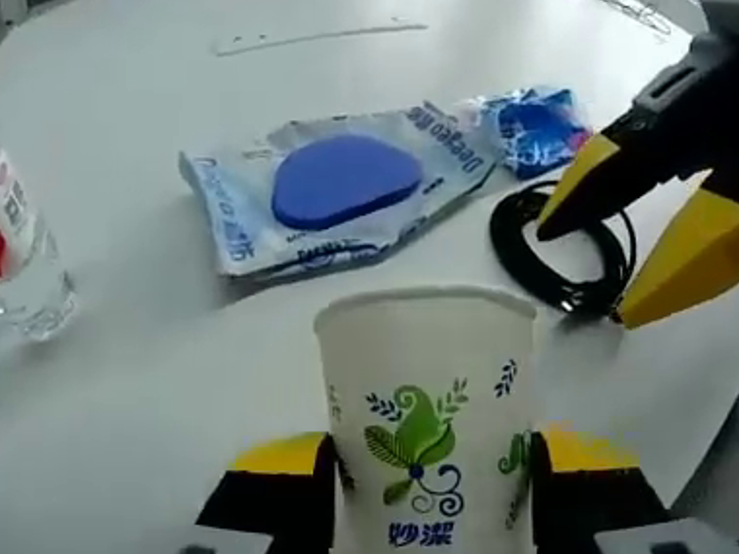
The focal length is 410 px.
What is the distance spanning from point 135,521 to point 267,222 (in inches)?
7.43

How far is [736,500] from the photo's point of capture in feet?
0.492

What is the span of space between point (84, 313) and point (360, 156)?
0.218m

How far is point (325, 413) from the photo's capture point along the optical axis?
7.60 inches

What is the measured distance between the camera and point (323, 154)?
0.933 feet

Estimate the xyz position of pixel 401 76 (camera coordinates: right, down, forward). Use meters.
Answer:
(0.029, -0.211, 0.396)

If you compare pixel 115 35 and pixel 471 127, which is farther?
pixel 115 35

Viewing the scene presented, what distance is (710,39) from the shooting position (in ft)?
0.360

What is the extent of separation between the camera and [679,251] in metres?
0.087

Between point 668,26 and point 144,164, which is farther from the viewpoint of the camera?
point 668,26

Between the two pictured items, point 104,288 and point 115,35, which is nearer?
point 104,288

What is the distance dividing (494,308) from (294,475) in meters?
0.065

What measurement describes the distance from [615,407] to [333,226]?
0.205 meters

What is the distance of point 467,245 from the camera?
0.863ft

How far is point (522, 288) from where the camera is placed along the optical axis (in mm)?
246

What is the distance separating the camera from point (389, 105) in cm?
35.7

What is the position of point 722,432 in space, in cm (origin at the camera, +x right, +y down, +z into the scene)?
(24.0, 11.6, 19.3)

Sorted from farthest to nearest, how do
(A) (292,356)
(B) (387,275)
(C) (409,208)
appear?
(C) (409,208), (B) (387,275), (A) (292,356)

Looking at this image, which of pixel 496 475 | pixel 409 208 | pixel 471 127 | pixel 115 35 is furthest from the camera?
pixel 115 35

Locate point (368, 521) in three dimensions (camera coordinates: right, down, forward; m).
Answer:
(-0.003, 0.064, 0.094)

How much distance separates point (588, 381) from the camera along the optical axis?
209 millimetres

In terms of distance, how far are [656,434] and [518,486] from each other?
0.543 feet

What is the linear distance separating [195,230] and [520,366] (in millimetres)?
222
